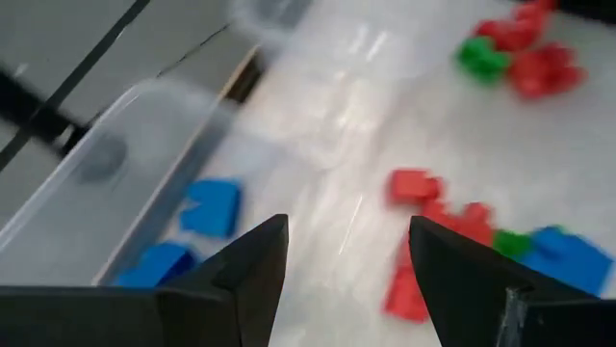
[request] How far is the point at (x=291, y=259) from where the picture was taken?
(A) 34.6cm
(B) 113.9cm
(C) 19.0cm
(D) 62.8cm
[reply] A
[request] Let me check the distance from the point at (x=438, y=300) to the point at (x=358, y=222).
(A) 14.7cm
(B) 28.0cm
[reply] B
[request] What distance separates the point at (x=358, y=222) from the camera?
(A) 53.2cm
(B) 24.6cm
(C) 36.2cm
(D) 16.7cm
[reply] C
